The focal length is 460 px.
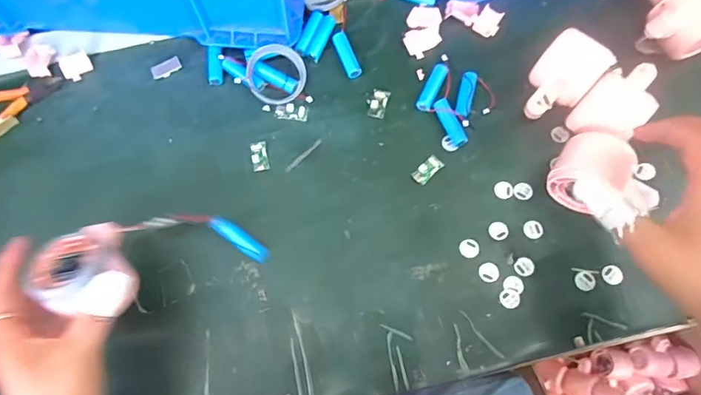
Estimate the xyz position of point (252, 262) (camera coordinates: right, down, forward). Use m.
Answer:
(-0.090, 0.060, 0.410)

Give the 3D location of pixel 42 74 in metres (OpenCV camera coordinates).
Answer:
(-0.317, -0.126, 0.457)

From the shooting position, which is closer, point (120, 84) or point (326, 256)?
point (326, 256)

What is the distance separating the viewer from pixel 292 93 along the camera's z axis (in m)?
0.46

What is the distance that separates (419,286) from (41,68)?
0.44 meters

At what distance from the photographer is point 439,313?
402mm

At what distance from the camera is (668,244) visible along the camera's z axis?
297mm

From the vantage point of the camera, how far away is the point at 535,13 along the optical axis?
0.51 metres

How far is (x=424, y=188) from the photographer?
0.44 meters

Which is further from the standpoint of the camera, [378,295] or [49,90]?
[49,90]

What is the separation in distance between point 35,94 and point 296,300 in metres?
0.34

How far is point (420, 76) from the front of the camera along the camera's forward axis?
476 mm

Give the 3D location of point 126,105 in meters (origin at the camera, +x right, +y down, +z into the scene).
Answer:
(-0.229, -0.093, 0.456)

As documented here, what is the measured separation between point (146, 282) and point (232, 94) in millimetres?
203

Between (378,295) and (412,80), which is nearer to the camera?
(378,295)

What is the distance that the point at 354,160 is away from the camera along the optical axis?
44.4 centimetres

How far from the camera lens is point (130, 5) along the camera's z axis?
1.513 ft

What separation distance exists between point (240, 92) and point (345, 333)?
25.9 cm

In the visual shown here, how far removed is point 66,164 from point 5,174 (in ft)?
0.19

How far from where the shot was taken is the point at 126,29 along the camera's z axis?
0.49 m

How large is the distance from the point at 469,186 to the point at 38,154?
42.1 centimetres
